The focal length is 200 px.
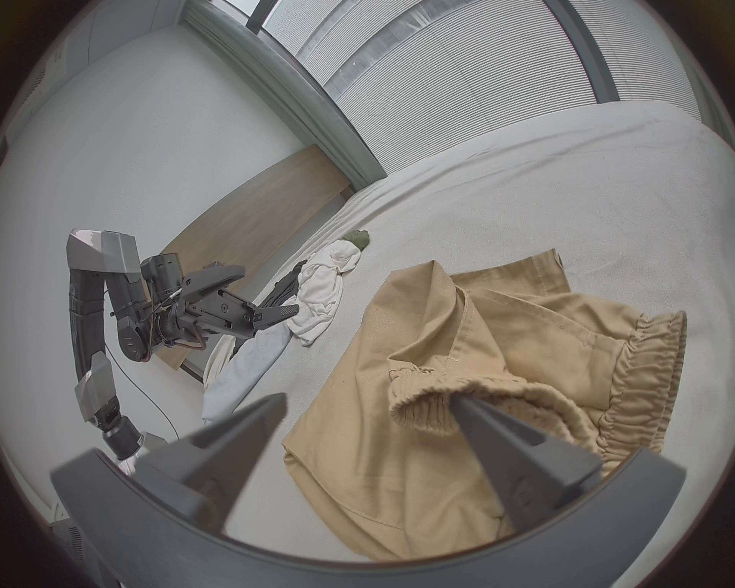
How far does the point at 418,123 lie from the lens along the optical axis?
0.89 metres

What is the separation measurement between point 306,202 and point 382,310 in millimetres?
1114

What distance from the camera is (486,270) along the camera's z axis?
0.18 meters

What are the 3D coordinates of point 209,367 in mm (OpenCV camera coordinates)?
(-630, 286, 640)

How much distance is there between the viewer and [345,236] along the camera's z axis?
1.648 ft

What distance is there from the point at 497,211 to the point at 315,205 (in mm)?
1085

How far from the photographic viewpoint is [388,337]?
0.569 feet

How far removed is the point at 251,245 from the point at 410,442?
103.5 cm

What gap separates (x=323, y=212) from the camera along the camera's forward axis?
118.1cm

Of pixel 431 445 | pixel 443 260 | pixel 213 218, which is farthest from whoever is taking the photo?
pixel 213 218

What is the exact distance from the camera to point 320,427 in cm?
14.6

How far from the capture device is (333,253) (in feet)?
1.51

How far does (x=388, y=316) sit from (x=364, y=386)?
0.226 feet

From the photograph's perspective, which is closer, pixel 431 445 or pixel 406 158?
pixel 431 445

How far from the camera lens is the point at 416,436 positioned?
0.329 ft

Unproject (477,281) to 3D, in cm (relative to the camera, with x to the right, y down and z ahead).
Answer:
(11.5, -1.5, 19.0)

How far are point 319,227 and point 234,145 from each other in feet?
2.41

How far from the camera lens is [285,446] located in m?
0.15

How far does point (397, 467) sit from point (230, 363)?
492mm

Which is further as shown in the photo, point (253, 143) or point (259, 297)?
point (253, 143)

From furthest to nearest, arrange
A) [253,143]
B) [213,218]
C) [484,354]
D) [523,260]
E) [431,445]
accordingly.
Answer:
[253,143] > [213,218] > [523,260] > [484,354] > [431,445]

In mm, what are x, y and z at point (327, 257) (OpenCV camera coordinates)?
(-90, -87, 448)

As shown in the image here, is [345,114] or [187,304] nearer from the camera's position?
[187,304]
